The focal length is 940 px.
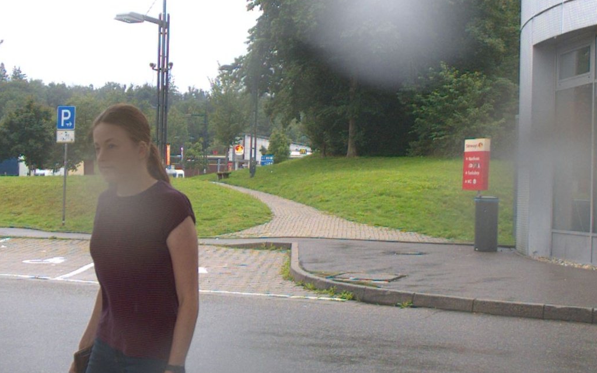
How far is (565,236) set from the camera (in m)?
16.8

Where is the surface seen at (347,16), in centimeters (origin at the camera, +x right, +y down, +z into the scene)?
(221, -730, 4260)

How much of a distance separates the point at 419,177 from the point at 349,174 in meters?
4.78

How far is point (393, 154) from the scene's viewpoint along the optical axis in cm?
4988

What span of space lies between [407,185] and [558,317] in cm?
1992

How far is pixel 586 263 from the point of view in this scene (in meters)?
15.9

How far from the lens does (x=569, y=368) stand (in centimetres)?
787

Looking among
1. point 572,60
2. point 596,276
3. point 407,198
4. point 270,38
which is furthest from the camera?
point 270,38

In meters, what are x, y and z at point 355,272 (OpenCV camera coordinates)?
(0.84, 1.21, 14.03)

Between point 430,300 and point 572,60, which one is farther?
point 572,60

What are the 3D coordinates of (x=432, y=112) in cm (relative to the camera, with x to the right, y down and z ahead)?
(580, -308, 4132)

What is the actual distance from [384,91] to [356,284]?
35841mm

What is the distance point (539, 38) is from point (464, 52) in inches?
1093

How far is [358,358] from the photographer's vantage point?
26.4 feet

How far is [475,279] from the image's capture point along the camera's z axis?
41.5 feet

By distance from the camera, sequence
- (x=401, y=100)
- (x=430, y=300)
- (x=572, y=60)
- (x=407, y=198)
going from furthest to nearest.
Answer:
(x=401, y=100) → (x=407, y=198) → (x=572, y=60) → (x=430, y=300)

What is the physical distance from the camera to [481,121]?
41342 mm

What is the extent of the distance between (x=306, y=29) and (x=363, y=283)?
30.4 meters

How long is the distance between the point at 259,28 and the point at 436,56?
8.41 meters

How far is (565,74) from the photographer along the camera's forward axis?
676 inches

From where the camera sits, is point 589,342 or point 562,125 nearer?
point 589,342

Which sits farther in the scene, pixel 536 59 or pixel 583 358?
pixel 536 59

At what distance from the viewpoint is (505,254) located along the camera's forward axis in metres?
16.9
